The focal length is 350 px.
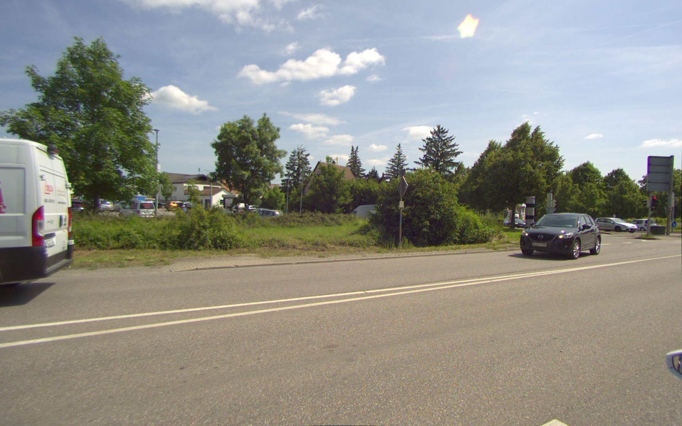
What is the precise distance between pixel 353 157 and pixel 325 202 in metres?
34.5

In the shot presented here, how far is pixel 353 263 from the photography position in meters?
10.1

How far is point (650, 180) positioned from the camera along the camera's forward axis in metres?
29.1

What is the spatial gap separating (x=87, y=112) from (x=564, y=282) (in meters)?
21.0

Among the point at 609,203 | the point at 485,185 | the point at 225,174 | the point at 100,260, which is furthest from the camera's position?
the point at 609,203

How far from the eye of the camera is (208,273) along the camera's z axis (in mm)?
8073

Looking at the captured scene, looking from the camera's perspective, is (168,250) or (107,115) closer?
(168,250)

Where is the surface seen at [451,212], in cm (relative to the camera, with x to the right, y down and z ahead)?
(629, -15, 2039)

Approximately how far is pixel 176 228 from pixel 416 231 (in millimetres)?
13136

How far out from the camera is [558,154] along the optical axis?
31.7 m

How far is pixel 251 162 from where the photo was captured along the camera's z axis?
993 inches

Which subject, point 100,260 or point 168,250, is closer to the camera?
point 100,260

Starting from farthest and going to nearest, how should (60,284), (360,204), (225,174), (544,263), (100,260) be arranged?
(360,204) → (225,174) → (544,263) → (60,284) → (100,260)

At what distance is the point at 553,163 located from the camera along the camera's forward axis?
3209 cm

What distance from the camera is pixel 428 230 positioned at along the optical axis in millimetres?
19863

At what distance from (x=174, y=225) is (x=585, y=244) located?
16268mm

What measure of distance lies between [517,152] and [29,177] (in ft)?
109

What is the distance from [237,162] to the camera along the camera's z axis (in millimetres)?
25058

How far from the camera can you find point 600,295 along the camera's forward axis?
21.7 ft

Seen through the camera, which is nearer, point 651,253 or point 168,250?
point 168,250

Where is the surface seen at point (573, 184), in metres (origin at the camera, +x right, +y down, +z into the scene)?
(48.59, -6.26, 73.78)

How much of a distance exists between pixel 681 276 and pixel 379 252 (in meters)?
8.02

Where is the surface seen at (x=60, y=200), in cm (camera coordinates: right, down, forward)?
(-444, -24, 549)
